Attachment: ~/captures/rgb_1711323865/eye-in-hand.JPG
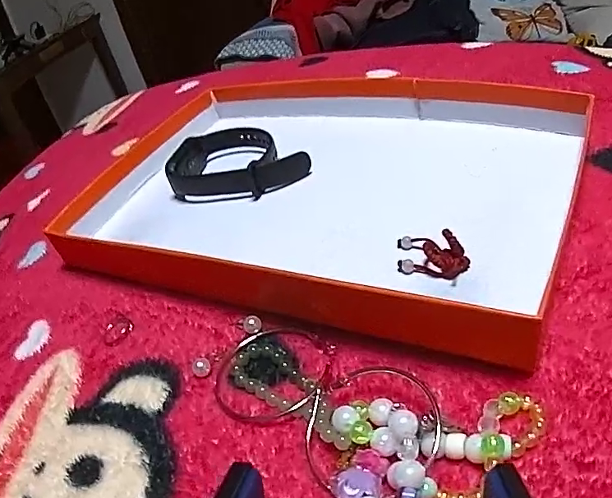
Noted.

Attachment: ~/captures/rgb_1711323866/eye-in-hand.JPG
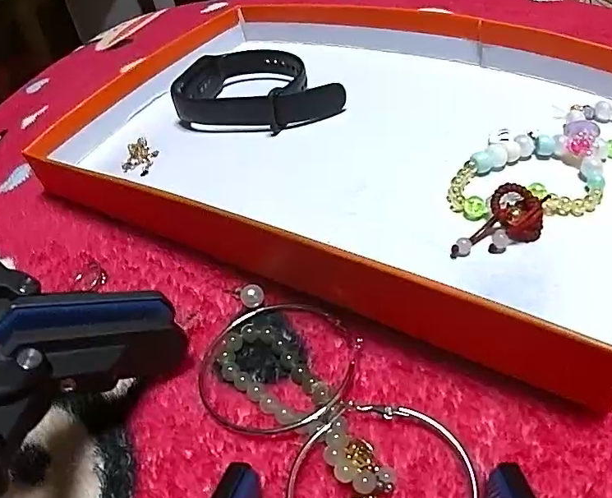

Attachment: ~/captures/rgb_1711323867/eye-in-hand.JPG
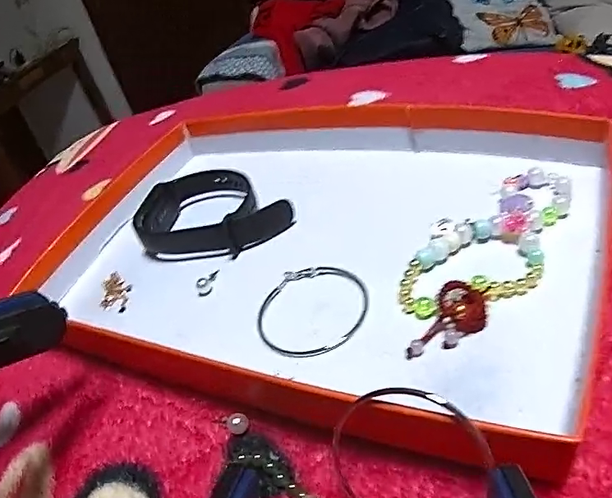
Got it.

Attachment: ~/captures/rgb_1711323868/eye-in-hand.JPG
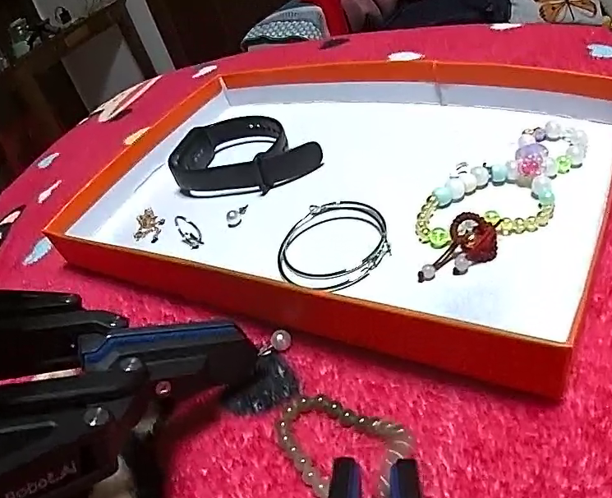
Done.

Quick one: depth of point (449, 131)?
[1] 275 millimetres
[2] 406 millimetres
1
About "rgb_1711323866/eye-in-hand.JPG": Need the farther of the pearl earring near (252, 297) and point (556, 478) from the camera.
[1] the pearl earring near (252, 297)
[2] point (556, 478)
1
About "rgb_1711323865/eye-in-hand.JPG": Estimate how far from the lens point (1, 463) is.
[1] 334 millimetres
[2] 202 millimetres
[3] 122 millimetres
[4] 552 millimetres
2
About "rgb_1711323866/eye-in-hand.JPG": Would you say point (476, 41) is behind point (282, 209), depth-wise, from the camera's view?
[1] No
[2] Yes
2
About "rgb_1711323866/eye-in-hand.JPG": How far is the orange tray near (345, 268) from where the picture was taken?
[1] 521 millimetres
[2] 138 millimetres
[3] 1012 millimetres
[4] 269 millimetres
2
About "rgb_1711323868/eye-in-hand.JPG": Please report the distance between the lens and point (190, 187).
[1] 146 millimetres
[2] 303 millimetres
2
